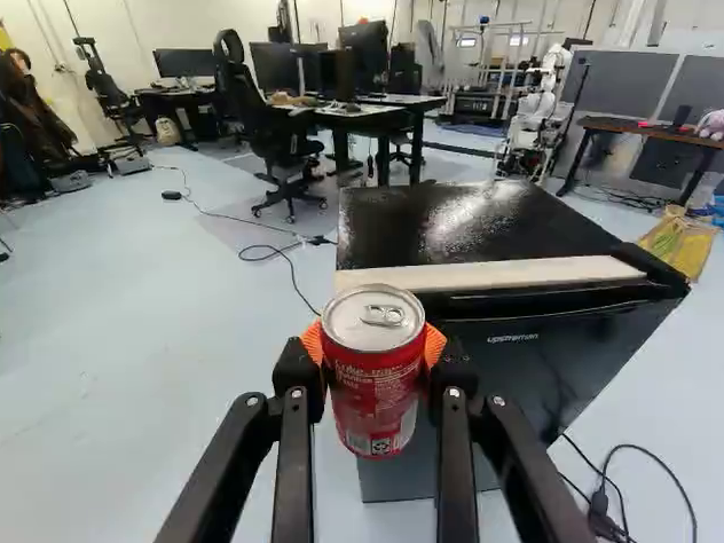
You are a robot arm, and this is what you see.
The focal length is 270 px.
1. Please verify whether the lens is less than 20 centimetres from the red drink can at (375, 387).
yep
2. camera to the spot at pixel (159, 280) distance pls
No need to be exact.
171 centimetres
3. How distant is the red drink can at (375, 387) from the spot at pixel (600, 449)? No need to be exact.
123 centimetres
